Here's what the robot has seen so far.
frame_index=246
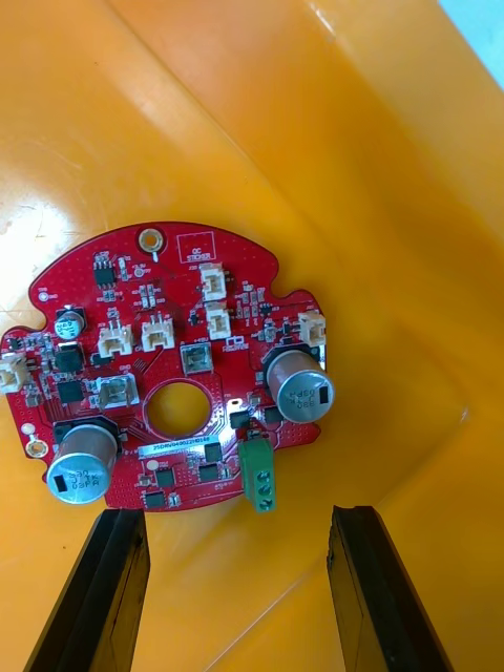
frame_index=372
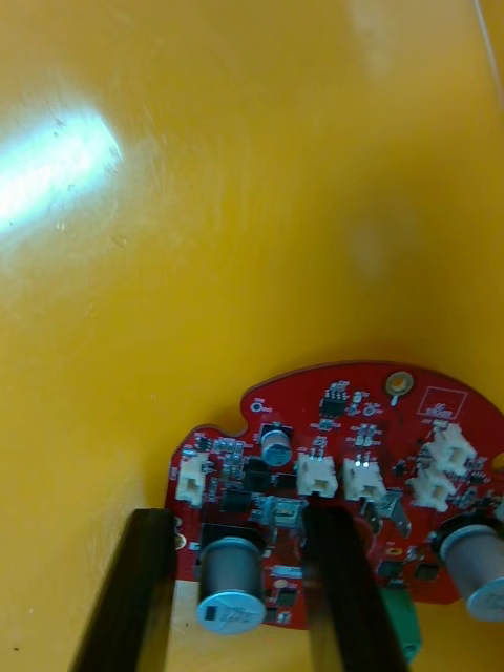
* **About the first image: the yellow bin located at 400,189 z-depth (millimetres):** 128
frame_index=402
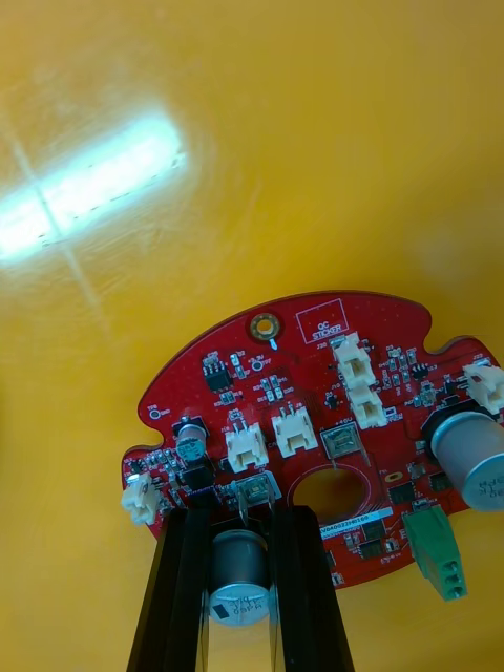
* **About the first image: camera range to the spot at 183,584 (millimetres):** 140
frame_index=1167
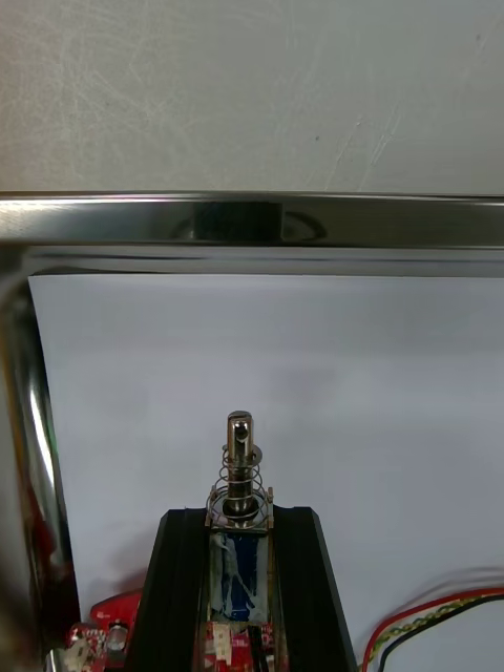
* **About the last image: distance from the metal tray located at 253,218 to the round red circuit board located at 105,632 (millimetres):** 157
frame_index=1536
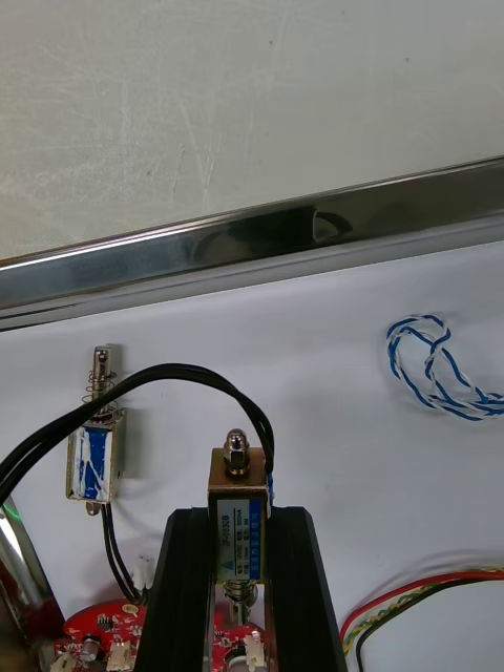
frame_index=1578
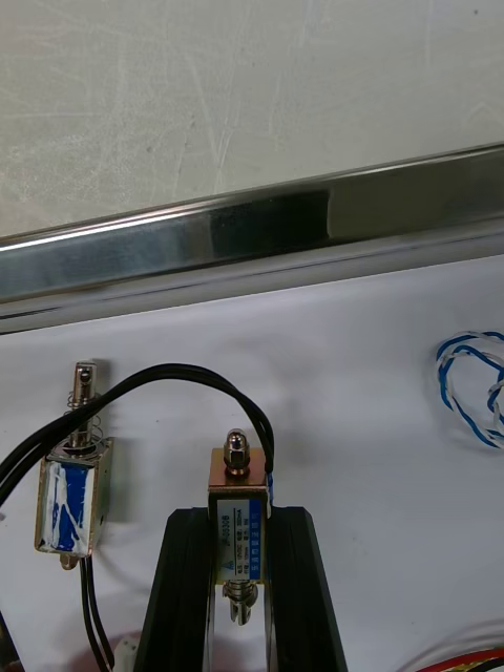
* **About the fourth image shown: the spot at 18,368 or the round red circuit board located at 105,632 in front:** spot at 18,368
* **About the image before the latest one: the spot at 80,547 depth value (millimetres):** 164
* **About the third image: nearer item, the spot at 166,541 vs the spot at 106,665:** spot at 166,541
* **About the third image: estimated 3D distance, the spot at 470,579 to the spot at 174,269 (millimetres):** 122
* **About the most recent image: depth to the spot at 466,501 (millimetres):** 117
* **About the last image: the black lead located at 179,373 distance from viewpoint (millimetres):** 111
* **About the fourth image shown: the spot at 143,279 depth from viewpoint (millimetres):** 124
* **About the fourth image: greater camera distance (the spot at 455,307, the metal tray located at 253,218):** spot at 455,307
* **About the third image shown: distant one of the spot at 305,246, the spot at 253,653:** spot at 253,653
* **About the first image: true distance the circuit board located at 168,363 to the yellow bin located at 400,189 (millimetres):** 89
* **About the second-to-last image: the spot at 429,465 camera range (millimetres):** 144
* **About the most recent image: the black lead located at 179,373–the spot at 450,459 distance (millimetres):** 79
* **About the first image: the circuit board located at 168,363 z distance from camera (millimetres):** 117
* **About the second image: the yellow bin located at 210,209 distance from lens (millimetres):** 93
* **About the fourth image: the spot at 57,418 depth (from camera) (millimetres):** 137
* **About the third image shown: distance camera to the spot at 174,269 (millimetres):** 100
